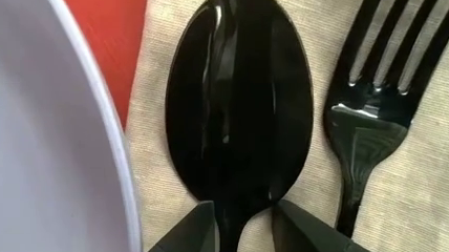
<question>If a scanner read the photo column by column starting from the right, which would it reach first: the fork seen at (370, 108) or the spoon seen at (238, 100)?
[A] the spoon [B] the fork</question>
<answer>B</answer>
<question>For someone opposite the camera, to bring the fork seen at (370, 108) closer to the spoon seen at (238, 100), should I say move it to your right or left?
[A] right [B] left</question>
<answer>A</answer>
